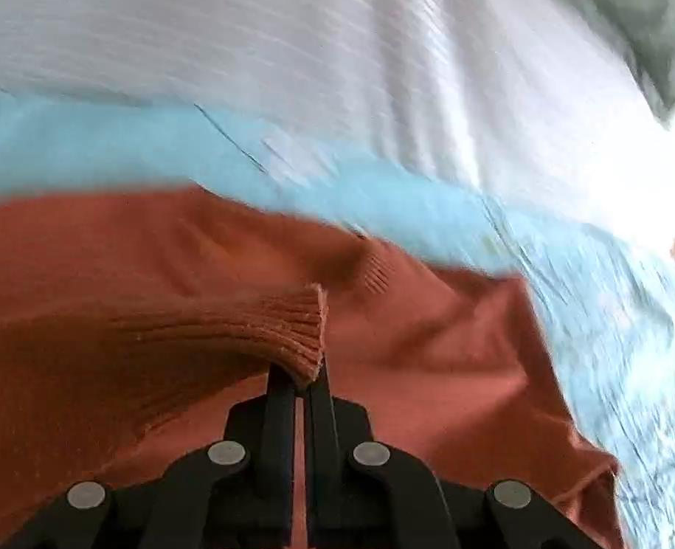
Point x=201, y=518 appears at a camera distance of 6.1 cm.
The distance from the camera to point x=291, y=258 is 29.9 cm.
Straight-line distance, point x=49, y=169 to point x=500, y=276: 35.9 cm.
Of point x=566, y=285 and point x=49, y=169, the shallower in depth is point x=49, y=169.
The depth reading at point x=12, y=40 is 25.7 cm.
